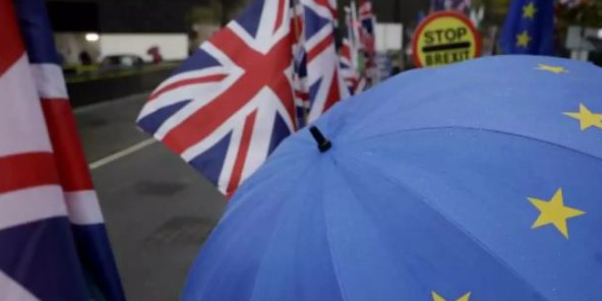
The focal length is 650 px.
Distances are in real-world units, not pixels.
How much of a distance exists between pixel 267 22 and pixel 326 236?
8.77 ft

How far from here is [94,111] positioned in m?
23.4

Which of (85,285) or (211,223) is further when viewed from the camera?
(211,223)

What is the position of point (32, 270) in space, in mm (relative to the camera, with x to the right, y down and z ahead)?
(-677, 304, 1631)

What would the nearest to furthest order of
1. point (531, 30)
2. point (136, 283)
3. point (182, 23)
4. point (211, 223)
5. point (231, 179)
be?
point (231, 179) → point (531, 30) → point (136, 283) → point (211, 223) → point (182, 23)

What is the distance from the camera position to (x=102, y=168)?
13636 mm

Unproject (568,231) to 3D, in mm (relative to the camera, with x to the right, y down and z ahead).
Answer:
(816, 249, 2013)

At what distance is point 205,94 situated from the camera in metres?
4.34

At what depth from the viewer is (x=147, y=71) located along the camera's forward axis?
31.9 metres

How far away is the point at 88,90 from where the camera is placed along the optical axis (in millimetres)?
24298

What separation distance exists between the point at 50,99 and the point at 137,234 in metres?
7.57

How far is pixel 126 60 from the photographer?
122 feet

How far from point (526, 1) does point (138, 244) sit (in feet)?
18.7

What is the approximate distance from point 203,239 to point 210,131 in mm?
4892

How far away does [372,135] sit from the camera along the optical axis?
2.33 m

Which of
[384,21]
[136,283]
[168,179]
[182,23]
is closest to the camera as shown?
[136,283]

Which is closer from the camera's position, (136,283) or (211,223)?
(136,283)

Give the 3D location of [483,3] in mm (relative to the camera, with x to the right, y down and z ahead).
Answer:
(11781, -9491, 42944)

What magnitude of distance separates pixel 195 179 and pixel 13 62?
11.2 metres

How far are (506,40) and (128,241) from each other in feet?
18.2

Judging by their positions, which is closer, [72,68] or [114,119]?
[114,119]

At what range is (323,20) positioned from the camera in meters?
5.17

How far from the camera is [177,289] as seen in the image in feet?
23.2
